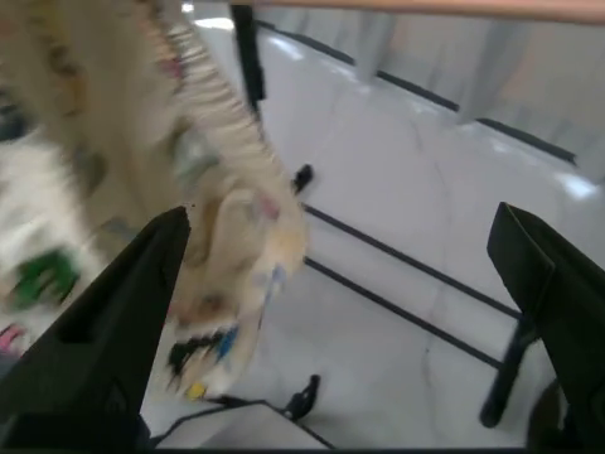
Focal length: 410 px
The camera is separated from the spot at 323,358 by 100 centimetres.
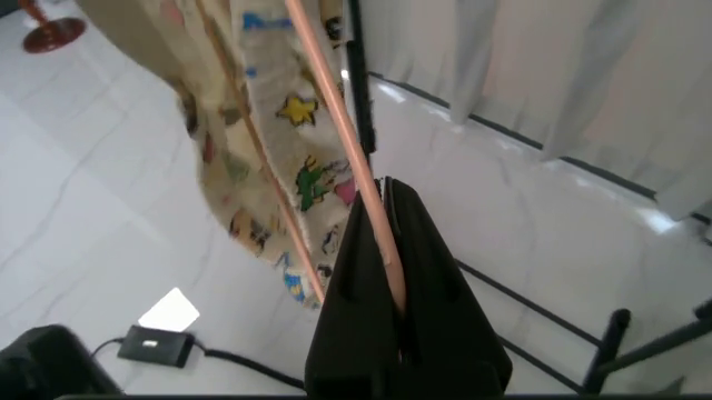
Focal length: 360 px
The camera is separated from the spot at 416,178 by 139 centimetres.
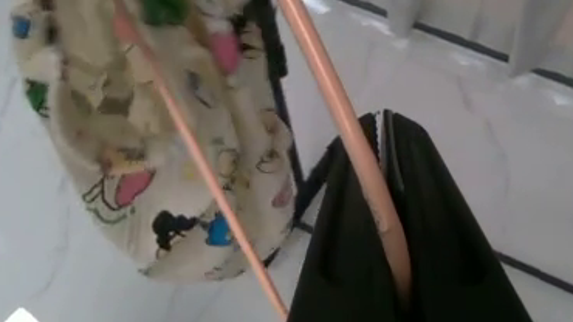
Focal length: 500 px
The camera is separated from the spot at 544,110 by 133 centimetres.
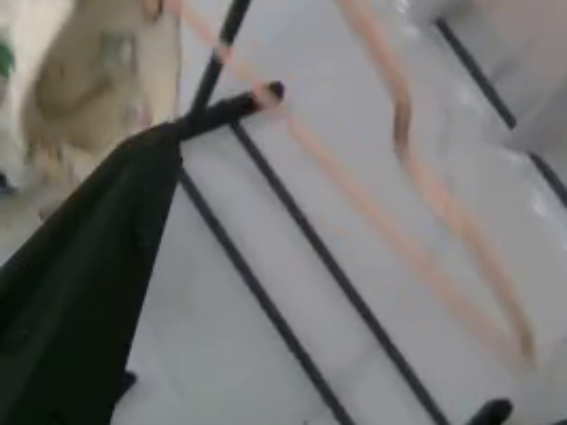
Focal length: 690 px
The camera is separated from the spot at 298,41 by 146 centimetres.
